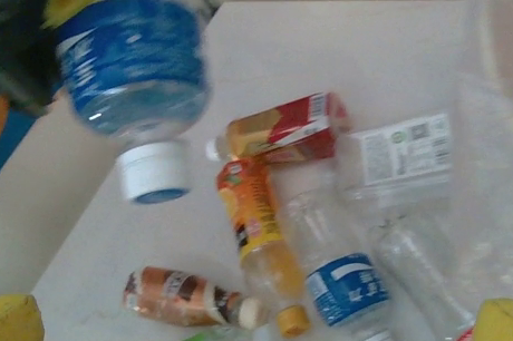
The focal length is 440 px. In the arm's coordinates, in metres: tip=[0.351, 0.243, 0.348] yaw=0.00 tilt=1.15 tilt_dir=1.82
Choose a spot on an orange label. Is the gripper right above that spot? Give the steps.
Orange label: at (244, 187)
Where the gripper would land: below the image
Error right in the image ≈ -0.165 m
Error up in the image ≈ 0.231 m
Image right, in the arm's axes = (cos(yaw), sin(yaw)) = (cos(0.00), sin(0.00)) = (1.000, 0.000)
Image up, in the arm's axes = (-sin(yaw), cos(yaw)) = (0.000, 1.000)
Move = error right · image right + error up · image up = -0.165 · (1.000, 0.000) + 0.231 · (0.000, 1.000) = (-0.165, 0.231) m
Goal = tip + move = (0.351, 0.243) + (-0.165, 0.231) = (0.186, 0.474) m
Length of the move = √((-0.165)² + 0.231²) = 0.284 m
Lined up (within 0.02 m)? 0.284 ≥ 0.02, so no
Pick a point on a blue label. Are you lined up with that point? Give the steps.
Blue label: at (346, 288)
Where the gripper would land: below the image
Error right in the image ≈ -0.064 m
Error up in the image ≈ 0.101 m
Image right, in the arm's axes = (cos(yaw), sin(yaw)) = (cos(0.00), sin(0.00)) = (1.000, 0.000)
Image up, in the arm's axes = (-sin(yaw), cos(yaw)) = (0.000, 1.000)
Move = error right · image right + error up · image up = -0.064 · (1.000, 0.000) + 0.101 · (0.000, 1.000) = (-0.064, 0.101) m
Goal = tip + move = (0.351, 0.243) + (-0.064, 0.101) = (0.287, 0.344) m
Length of the move = √((-0.064)² + 0.101²) = 0.120 m
Lined up (within 0.02 m)? 0.120 ≥ 0.02, so no
